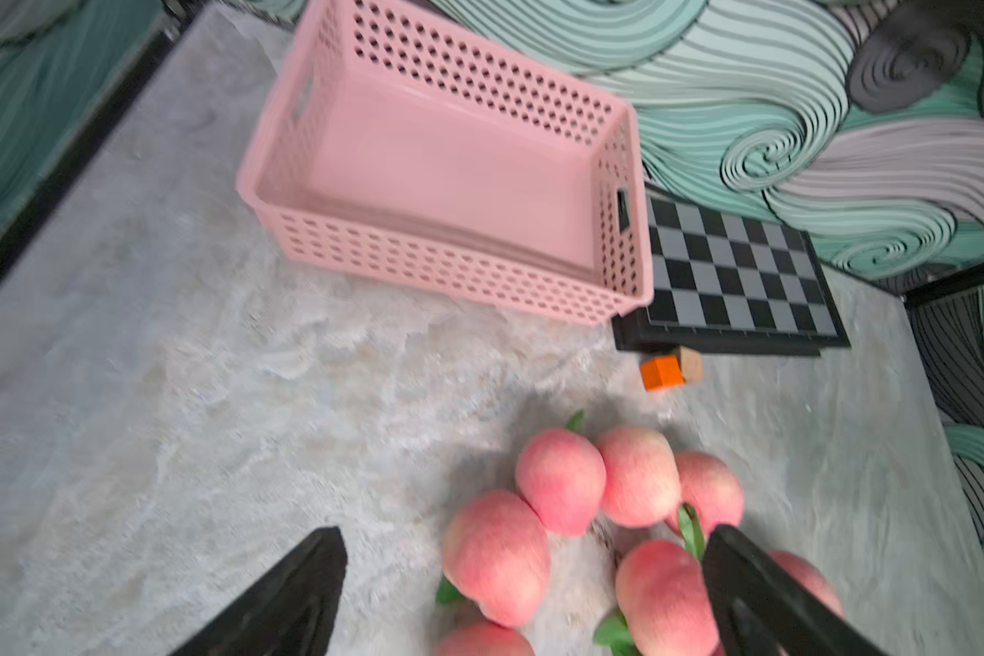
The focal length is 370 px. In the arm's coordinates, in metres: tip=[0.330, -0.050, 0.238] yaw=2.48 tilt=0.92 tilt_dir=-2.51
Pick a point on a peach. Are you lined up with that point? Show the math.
Peach: pixel (496, 547)
Going straight down, the gripper lands at: (422, 513)
Offset right in the picture ≈ 0.043 m
Offset up in the picture ≈ -0.018 m
Picture right, in the arm's axes = (cos(yaw), sin(yaw)) = (cos(2.48), sin(2.48)) = (-0.789, 0.614)
Picture up, in the arm's axes = (-sin(yaw), cos(yaw)) = (-0.614, -0.789)
Move = offset right × picture right + offset up × picture up = 0.043 × (-0.789, 0.614) + (-0.018) × (-0.614, -0.789) = (-0.023, 0.041) m
Goal = tip + move = (0.330, -0.050) + (-0.023, 0.041) = (0.307, -0.009) m
Length of the move = √((-0.023)² + 0.041²) = 0.047 m
Lined up (within 0.02 m)? 0.047 ≥ 0.02, so no
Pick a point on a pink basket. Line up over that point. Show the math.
Pink basket: pixel (441, 166)
Going straight down, the gripper lands at: (422, 513)
Offset right in the picture ≈ -0.013 m (as if seen from straight overhead; perspective puts the point's pixel right of the landing spot)
Offset up in the picture ≈ 0.327 m
Picture right, in the arm's axes = (cos(yaw), sin(yaw)) = (cos(2.48), sin(2.48)) = (-0.789, 0.614)
Picture up, in the arm's axes = (-sin(yaw), cos(yaw)) = (-0.614, -0.789)
Move = offset right × picture right + offset up × picture up = -0.013 × (-0.789, 0.614) + 0.327 × (-0.614, -0.789) = (-0.191, -0.266) m
Goal = tip + move = (0.330, -0.050) + (-0.191, -0.266) = (0.139, -0.316) m
Length of the move = √((-0.191)² + (-0.266)²) = 0.327 m
Already lined up (within 0.02 m)? 0.327 ≥ 0.02, so no
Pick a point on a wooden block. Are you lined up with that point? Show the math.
Wooden block: pixel (690, 359)
Going straight down, the gripper lands at: (422, 513)
Offset right in the picture ≈ 0.277 m
Offset up in the picture ≈ 0.144 m
Picture right, in the arm's axes = (cos(yaw), sin(yaw)) = (cos(2.48), sin(2.48)) = (-0.789, 0.614)
Picture up, in the arm's axes = (-sin(yaw), cos(yaw)) = (-0.614, -0.789)
Move = offset right × picture right + offset up × picture up = 0.277 × (-0.789, 0.614) + 0.144 × (-0.614, -0.789) = (-0.307, 0.056) m
Goal = tip + move = (0.330, -0.050) + (-0.307, 0.056) = (0.023, 0.006) m
Length of the move = √((-0.307)² + 0.056²) = 0.312 m
Lined up (within 0.02 m)? 0.312 ≥ 0.02, so no
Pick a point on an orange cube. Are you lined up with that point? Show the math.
Orange cube: pixel (661, 373)
Going straight down, the gripper lands at: (422, 513)
Offset right in the picture ≈ 0.237 m
Offset up in the picture ≈ 0.126 m
Picture right, in the arm's axes = (cos(yaw), sin(yaw)) = (cos(2.48), sin(2.48)) = (-0.789, 0.614)
Picture up, in the arm's axes = (-sin(yaw), cos(yaw)) = (-0.614, -0.789)
Move = offset right × picture right + offset up × picture up = 0.237 × (-0.789, 0.614) + 0.126 × (-0.614, -0.789) = (-0.264, 0.046) m
Goal = tip + move = (0.330, -0.050) + (-0.264, 0.046) = (0.066, -0.004) m
Length of the move = √((-0.264)² + 0.046²) = 0.268 m
Lined up (within 0.02 m)? 0.268 ≥ 0.02, so no
